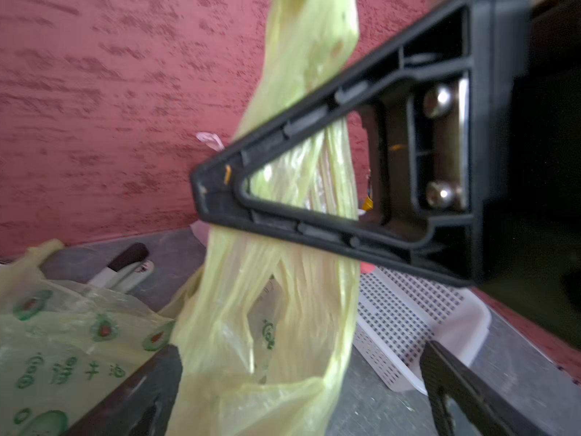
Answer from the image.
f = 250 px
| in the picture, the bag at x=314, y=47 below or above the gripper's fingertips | Above. |
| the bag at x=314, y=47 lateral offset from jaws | Right by 0.3cm. |
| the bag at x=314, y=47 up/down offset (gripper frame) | Up by 9.5cm. |
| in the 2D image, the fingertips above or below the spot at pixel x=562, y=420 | Above. |
